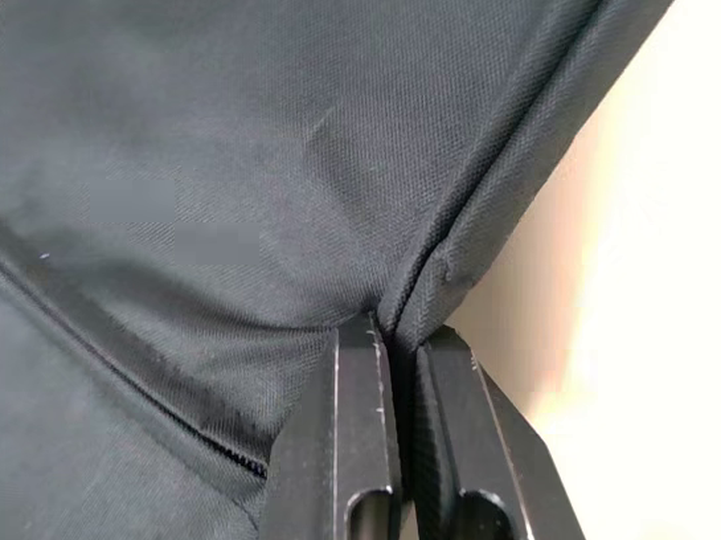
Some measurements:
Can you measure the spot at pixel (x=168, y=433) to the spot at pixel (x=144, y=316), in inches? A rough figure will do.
Roughly 1 inch in a straight line.
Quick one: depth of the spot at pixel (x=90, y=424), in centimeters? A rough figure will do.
Depth: 12 centimeters.
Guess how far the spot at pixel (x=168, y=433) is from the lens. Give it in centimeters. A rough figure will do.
Roughly 11 centimeters.
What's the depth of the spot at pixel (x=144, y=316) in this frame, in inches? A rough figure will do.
Its depth is about 5 inches.
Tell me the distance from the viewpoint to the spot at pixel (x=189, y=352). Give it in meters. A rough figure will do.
Its depth is about 0.11 meters.
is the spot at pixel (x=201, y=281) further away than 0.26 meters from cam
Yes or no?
No.
